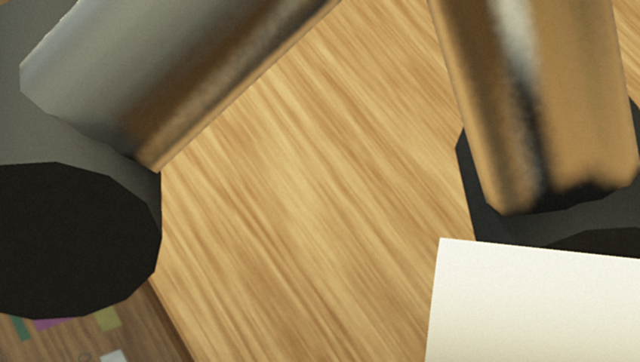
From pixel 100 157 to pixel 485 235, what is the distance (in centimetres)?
20.1

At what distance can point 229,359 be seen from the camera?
79.2cm

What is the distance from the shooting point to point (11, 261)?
1.951 feet

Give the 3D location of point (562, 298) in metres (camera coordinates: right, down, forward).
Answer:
(0.059, 0.028, 0.339)

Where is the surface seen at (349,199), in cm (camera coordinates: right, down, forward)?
(1.8, 1.2, 88.0)

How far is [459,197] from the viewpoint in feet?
2.89

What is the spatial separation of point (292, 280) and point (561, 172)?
25.4 centimetres

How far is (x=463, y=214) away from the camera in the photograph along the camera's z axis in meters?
0.87

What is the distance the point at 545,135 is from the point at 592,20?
0.06m

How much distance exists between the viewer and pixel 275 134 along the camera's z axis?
92.2 centimetres

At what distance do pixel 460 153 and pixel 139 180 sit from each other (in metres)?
0.20

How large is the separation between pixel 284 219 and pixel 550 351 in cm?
54.2

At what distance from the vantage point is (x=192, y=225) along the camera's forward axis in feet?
2.83

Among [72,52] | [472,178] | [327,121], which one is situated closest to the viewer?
[72,52]

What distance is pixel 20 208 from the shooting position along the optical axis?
0.57 m

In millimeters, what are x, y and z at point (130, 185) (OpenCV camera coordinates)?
(-78, 2, 574)

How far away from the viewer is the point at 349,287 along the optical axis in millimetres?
829

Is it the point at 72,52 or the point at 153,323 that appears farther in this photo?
the point at 153,323

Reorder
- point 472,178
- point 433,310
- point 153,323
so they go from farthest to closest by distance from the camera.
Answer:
1. point 153,323
2. point 472,178
3. point 433,310

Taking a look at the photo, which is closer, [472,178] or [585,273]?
[585,273]

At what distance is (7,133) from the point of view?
0.57m

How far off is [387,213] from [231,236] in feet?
0.32
